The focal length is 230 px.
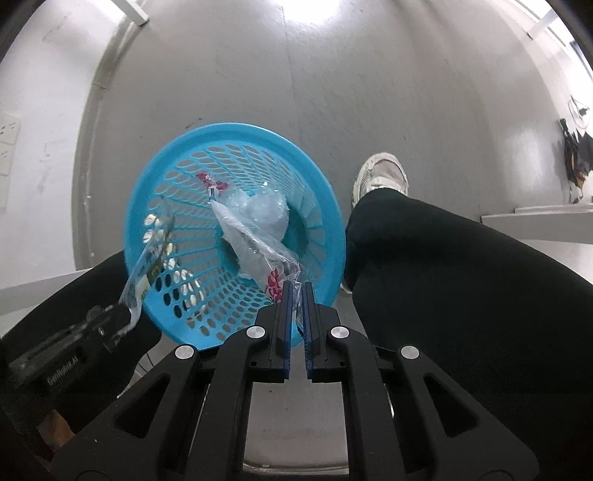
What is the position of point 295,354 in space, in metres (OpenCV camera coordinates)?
(0.001, 0.271, 0.470)

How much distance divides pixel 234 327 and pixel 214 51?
699 mm

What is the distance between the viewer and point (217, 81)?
469 mm

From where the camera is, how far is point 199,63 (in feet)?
1.548

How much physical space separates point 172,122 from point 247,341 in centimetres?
60.9

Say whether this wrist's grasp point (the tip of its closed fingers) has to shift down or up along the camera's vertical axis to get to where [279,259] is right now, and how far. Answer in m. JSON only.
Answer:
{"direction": "up", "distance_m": 0.021}

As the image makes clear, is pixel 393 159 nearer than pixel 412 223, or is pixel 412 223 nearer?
pixel 412 223

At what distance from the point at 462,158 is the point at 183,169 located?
22.92 inches

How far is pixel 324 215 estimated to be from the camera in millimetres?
220

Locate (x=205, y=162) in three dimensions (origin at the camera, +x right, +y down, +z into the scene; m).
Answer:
(-0.119, -0.097, 0.277)

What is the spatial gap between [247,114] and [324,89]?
7.44 inches

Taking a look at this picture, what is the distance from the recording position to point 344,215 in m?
0.453

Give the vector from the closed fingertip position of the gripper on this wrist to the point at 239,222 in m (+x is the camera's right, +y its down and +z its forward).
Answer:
(-0.043, -0.046, 0.039)

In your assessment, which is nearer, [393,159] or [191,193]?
[191,193]

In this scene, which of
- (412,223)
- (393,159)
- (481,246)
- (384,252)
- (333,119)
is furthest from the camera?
(333,119)

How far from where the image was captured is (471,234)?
0.126 metres

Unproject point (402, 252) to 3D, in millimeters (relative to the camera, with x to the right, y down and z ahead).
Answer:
(99, 16, 192)

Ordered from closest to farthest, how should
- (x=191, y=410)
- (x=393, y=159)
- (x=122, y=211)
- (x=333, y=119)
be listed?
(x=191, y=410) → (x=393, y=159) → (x=333, y=119) → (x=122, y=211)

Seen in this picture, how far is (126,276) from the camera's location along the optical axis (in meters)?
0.287

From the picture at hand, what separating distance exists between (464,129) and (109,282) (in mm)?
804

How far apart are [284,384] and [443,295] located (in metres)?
0.488

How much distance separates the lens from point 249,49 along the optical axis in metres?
0.458

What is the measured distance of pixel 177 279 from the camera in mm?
305

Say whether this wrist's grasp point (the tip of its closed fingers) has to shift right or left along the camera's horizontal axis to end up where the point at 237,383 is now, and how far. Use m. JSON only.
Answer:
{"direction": "left", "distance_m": 0.018}

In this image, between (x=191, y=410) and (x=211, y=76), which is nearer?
(x=191, y=410)

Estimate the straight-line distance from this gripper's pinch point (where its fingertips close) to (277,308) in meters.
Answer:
0.029

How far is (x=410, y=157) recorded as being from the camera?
43.5 cm
